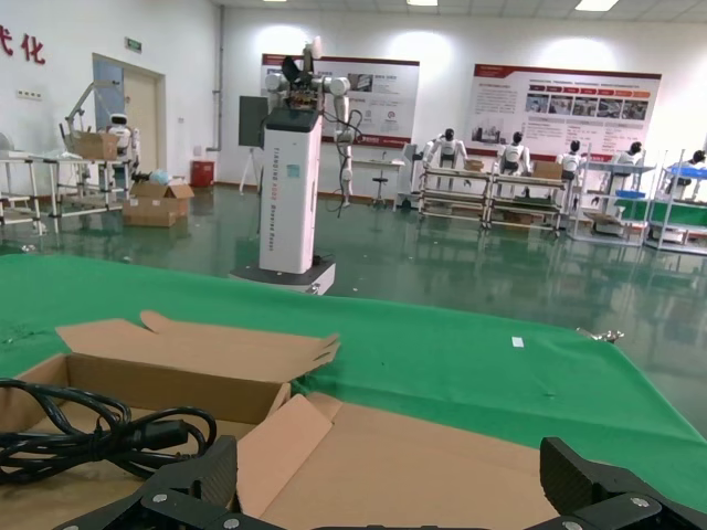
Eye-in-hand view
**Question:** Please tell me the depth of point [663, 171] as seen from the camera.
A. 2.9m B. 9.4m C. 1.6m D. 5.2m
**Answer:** D. 5.2m

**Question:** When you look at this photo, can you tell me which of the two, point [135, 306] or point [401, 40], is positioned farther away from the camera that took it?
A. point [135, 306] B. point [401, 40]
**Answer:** B. point [401, 40]

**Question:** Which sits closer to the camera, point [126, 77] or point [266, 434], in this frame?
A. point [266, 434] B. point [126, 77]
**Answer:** A. point [266, 434]

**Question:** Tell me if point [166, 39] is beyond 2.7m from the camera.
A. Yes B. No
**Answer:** A. Yes

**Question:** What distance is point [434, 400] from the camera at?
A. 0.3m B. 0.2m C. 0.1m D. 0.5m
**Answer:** D. 0.5m

